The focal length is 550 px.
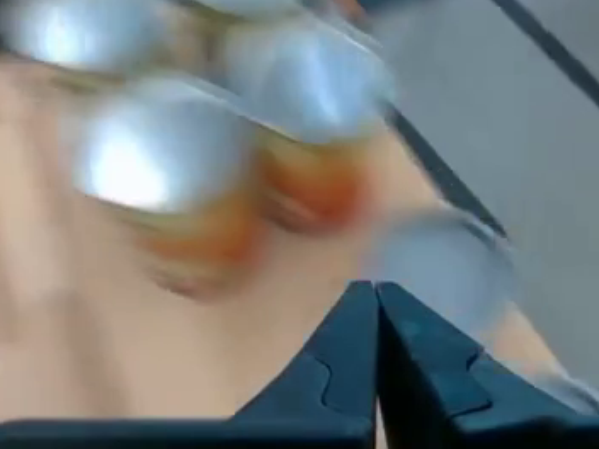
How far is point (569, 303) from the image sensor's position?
1.262 metres

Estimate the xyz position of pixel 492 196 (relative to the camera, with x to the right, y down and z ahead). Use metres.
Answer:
(0.499, -0.073, 1.400)

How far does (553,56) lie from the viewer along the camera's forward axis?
62.85 inches

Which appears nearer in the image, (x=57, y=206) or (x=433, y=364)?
(x=433, y=364)

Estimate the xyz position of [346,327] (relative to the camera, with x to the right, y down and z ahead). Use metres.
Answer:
(0.007, 0.015, 0.083)

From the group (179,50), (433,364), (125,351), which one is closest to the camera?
(433,364)

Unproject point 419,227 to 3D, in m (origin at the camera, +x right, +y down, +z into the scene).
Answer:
(0.055, 0.001, 0.249)

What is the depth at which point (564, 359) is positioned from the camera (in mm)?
1206

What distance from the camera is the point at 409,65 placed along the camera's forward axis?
1.615 metres

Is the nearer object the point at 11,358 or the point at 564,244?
the point at 11,358

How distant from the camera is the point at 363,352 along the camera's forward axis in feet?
0.242

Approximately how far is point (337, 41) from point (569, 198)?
132.6cm

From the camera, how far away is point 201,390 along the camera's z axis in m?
0.276

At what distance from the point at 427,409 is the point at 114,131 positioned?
0.643 ft

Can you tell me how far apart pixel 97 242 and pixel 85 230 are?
1.7 centimetres

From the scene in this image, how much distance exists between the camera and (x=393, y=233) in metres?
0.250

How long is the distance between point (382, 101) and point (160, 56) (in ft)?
0.350

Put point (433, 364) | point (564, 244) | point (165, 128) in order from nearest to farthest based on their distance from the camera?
point (433, 364) → point (165, 128) → point (564, 244)

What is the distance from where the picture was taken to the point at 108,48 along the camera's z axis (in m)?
0.254

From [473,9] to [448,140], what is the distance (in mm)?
525

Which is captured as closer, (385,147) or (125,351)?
(385,147)

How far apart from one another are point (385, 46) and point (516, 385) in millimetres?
1705

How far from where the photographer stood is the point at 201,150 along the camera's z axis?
22.4cm
